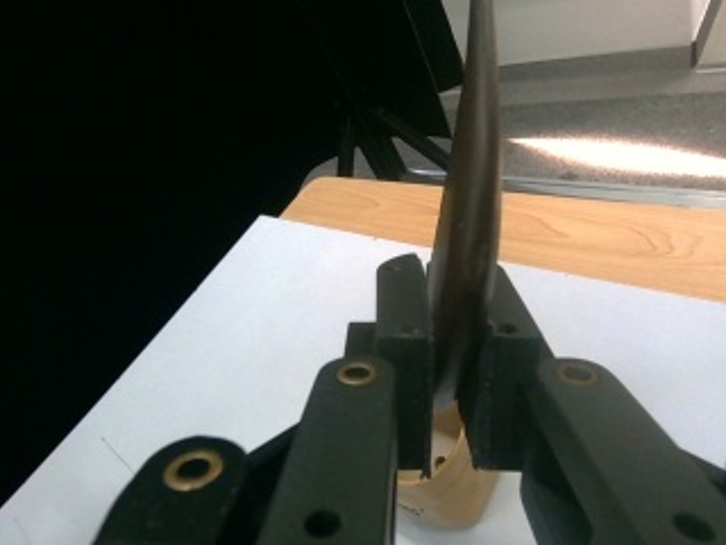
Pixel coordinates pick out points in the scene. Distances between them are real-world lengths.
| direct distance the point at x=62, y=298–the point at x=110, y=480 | 0.742 meters |
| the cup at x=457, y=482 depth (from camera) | 0.250 meters |
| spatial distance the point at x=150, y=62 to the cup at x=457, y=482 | 1.117 meters |
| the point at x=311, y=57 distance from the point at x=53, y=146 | 0.689 meters |
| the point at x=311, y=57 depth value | 1.367 meters |
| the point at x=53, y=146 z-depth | 0.993 meters |
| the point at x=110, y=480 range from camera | 0.453 meters |
